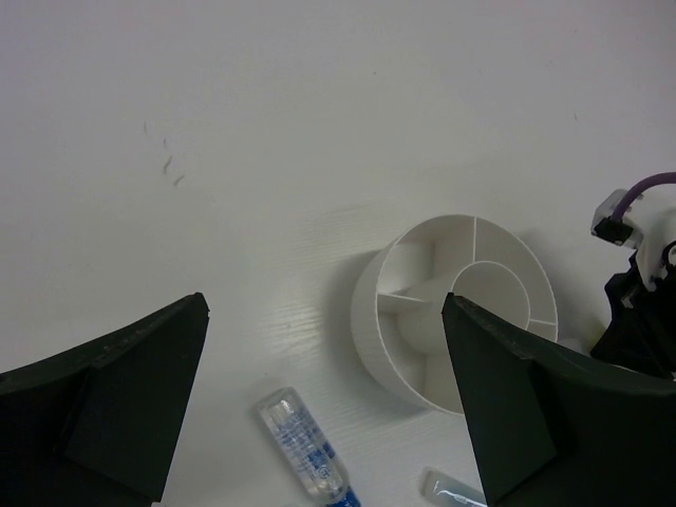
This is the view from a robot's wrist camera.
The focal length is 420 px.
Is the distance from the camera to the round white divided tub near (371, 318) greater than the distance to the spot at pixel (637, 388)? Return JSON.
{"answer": true}
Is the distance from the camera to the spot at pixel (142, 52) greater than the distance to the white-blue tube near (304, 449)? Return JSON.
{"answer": true}
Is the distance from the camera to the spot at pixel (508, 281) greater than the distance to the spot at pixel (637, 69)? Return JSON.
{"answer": false}
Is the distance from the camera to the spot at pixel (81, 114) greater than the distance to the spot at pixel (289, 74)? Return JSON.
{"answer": false}
